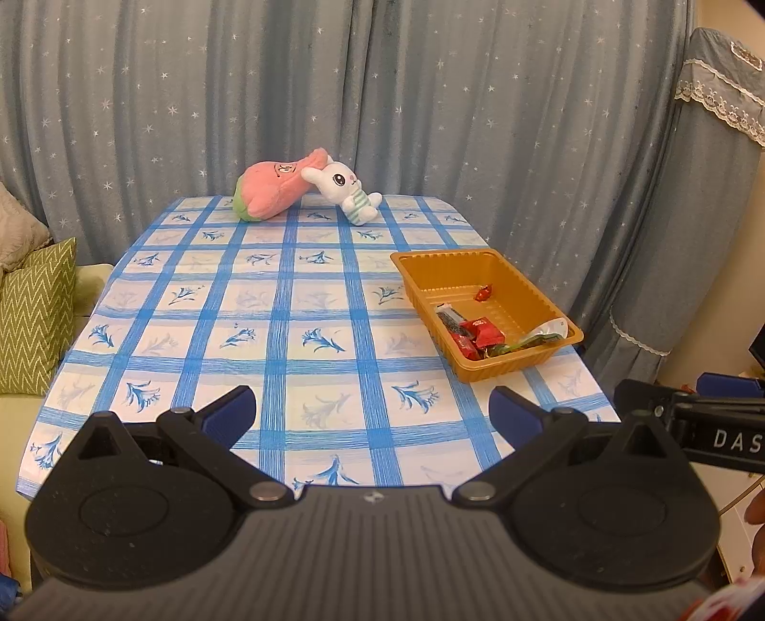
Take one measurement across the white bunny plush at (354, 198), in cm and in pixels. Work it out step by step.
Actual span: about 15.5 cm
Endpoints: (323, 169), (375, 217)
Span in the image = sqrt((375 - 323)^2 + (217 - 169)^2) = 71 px
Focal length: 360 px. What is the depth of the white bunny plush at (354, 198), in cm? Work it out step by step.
Depth = focal length * actual span / span in the image = 360 * 15.5 / 71 = 78.6 cm
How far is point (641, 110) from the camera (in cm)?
89.3
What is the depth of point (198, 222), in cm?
76.1
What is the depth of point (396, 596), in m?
0.04
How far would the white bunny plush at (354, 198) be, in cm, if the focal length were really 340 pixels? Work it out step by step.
Depth = focal length * actual span / span in the image = 340 * 15.5 / 71 = 74.2 cm
